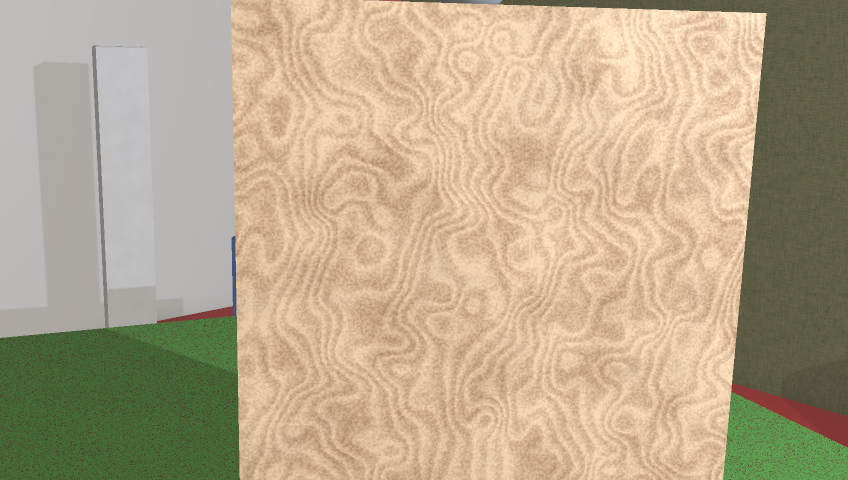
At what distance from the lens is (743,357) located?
10.558ft

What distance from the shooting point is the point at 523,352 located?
577 millimetres

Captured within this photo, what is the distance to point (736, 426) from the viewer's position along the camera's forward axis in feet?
3.435

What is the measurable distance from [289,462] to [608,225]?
0.242 meters

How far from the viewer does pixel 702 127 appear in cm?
56.8

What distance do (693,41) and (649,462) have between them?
0.270 meters

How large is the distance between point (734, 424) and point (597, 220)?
0.586m

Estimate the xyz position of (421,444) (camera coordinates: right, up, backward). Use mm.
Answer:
(-2, -127, -577)

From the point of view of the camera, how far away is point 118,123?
2.868 meters

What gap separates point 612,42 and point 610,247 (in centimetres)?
12.4

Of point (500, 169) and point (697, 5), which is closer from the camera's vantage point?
point (500, 169)

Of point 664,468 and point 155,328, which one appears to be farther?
point 155,328

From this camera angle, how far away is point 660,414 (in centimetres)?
60.3

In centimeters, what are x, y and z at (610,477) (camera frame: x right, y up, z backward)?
(12.1, -15.5, -60.6)

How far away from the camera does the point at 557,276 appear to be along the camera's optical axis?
0.571 m

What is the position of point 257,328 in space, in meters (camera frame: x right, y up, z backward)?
(-0.097, -0.052, -0.544)

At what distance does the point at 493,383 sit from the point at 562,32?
0.216 metres

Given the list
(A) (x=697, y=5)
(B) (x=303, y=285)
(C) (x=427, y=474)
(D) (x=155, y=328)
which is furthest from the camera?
(A) (x=697, y=5)

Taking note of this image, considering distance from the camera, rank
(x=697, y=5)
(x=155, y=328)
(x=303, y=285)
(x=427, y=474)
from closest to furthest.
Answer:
(x=303, y=285) → (x=427, y=474) → (x=155, y=328) → (x=697, y=5)

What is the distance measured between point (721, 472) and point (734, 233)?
16.2 centimetres

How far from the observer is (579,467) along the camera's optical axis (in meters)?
0.600

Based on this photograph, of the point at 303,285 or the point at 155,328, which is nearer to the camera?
the point at 303,285

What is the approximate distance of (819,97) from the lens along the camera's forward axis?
9.579ft
